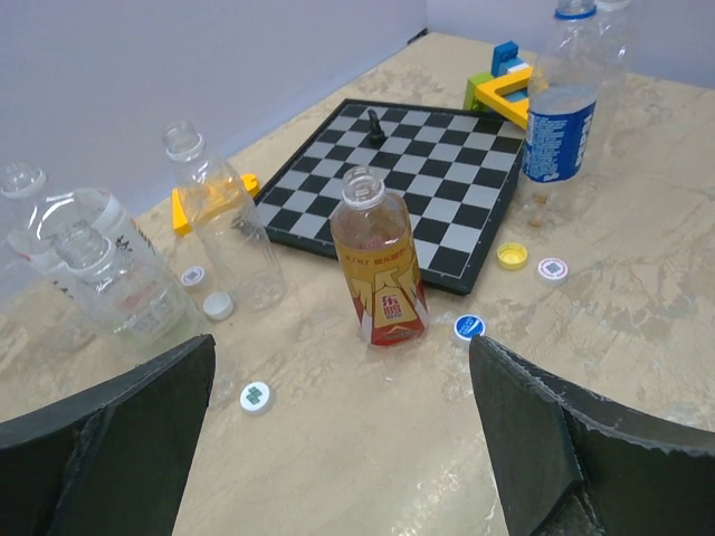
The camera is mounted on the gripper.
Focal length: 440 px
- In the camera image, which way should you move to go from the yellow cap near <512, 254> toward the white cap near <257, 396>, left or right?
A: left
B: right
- A
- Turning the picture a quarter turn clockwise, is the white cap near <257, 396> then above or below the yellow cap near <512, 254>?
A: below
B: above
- B
